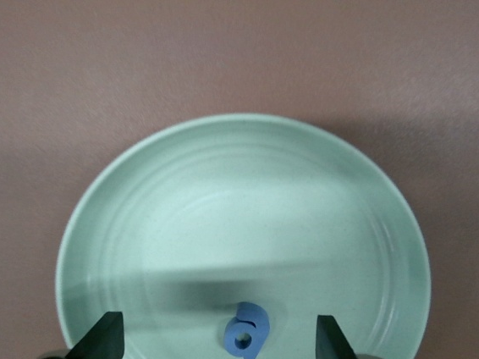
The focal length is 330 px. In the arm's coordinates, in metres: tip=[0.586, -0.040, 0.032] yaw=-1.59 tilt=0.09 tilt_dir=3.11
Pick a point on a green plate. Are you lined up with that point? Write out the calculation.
Green plate: pixel (137, 195)
Going straight down, the gripper lands at: (224, 299)
Gap right in the picture ≈ -0.045 m
Gap up in the picture ≈ 0.065 m
Picture right, in the arm's axes = (cos(yaw), sin(yaw)) = (cos(-1.59), sin(-1.59)) = (-0.019, -1.000)
Picture up, in the arm's axes = (-sin(yaw), cos(yaw)) = (1.000, -0.019)
Move = gap right × picture right + gap up × picture up = -0.045 × (-0.019, -1.000) + 0.065 × (1.000, -0.019) = (0.066, 0.044) m
New position = tip + move = (0.586, -0.040) + (0.066, 0.044) = (0.652, 0.004) m
Distance to move = √(0.066² + 0.044²) = 0.079 m
Lined up (within 0.02 m)? 0.079 ≥ 0.02, so no
